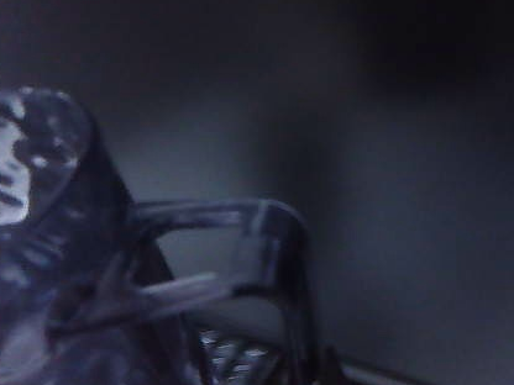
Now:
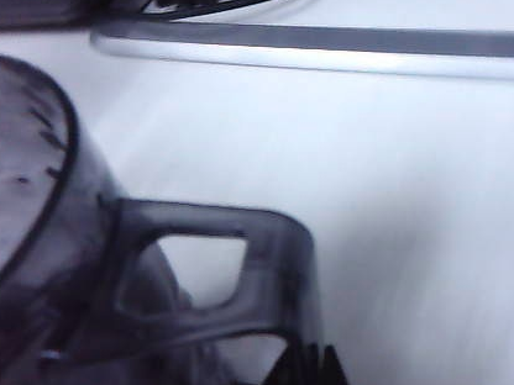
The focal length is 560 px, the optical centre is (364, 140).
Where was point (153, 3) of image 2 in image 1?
out of view
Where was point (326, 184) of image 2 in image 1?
out of view
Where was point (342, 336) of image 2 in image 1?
out of view
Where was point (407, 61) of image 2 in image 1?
out of view
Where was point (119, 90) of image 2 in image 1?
out of view
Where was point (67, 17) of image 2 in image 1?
out of view
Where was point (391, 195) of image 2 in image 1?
out of view
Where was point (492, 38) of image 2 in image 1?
out of view
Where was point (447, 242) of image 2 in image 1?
out of view
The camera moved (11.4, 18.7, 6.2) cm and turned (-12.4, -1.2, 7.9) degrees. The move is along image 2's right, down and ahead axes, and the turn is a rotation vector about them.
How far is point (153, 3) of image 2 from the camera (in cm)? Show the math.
Same point in image 1: out of view, so can't triangulate
Depth by eye ≈ 29.7 cm
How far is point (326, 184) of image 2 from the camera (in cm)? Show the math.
Same point in image 1: out of view, so can't triangulate
Depth by eye ≈ 19.4 cm
